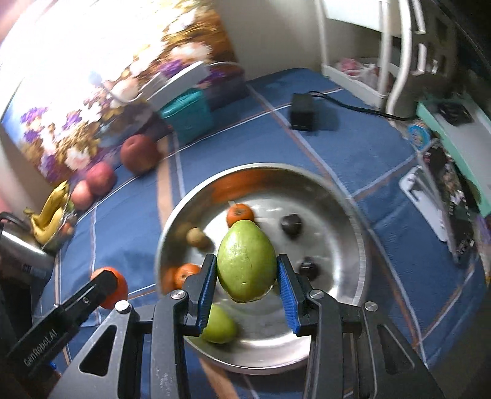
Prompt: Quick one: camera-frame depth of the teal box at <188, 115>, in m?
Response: Roughly 0.29 m.

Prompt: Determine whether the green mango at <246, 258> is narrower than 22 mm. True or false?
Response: False.

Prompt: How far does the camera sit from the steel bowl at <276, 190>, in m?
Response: Roughly 0.23 m.

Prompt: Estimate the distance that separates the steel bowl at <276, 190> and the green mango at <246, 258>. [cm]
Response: Roughly 15 cm.

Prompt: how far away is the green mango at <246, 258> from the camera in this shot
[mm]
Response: Roughly 98 mm.

